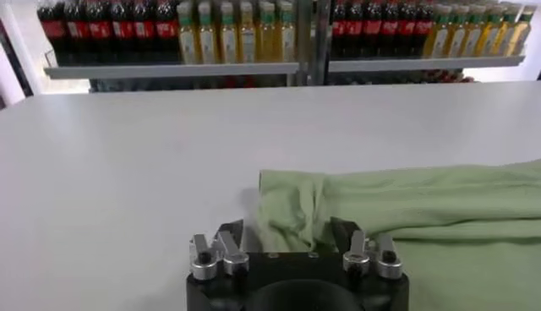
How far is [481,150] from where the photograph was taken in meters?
0.373

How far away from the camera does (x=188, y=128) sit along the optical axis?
411 mm

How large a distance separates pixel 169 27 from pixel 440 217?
1006 mm

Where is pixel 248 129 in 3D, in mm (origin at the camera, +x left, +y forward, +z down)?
(32, 409, -44)

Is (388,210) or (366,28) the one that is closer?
(388,210)

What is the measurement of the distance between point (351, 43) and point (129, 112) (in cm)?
90.5

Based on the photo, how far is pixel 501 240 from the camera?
0.754 ft

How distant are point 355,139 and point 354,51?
834 mm

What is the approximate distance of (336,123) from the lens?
1.422 ft

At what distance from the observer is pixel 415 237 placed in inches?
9.43

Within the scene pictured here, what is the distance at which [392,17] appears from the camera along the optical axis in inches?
41.10

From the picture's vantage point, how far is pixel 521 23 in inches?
44.29

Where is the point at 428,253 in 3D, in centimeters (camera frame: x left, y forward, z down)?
(-12.7, 22.3, 7.5)

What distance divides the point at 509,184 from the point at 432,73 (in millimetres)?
1295

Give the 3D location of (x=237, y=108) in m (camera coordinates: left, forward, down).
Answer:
(0.055, 0.475, -0.087)

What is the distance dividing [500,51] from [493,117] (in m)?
0.991

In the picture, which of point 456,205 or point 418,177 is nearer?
point 456,205

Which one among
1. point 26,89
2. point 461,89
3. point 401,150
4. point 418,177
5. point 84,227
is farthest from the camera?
point 26,89

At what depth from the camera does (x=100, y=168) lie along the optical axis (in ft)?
1.052

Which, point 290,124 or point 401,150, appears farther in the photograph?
point 290,124

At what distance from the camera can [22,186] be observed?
0.954 ft

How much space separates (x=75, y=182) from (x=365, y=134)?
1.208ft

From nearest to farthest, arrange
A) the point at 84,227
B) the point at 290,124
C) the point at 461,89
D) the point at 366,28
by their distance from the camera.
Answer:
the point at 84,227
the point at 290,124
the point at 461,89
the point at 366,28
